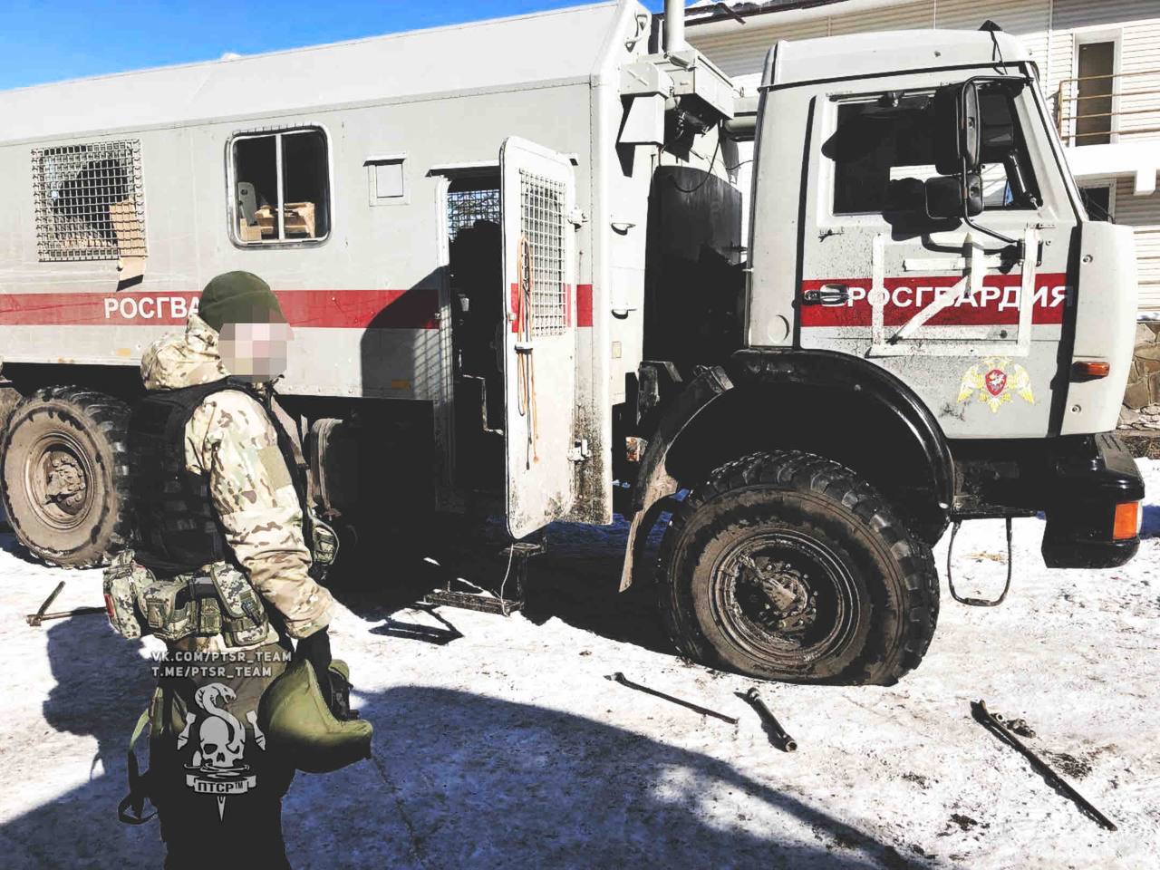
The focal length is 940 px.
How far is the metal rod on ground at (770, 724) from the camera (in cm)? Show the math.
Edge pixels: (745, 690), (791, 752)
Physical size ≈ 33.8 cm
Size in pixels = √((791 − 745)² + (752 − 690)²) = 77 px
Depth = focal length × physical size / size in pixels = 940 × 33.8 / 77 = 412.6 cm
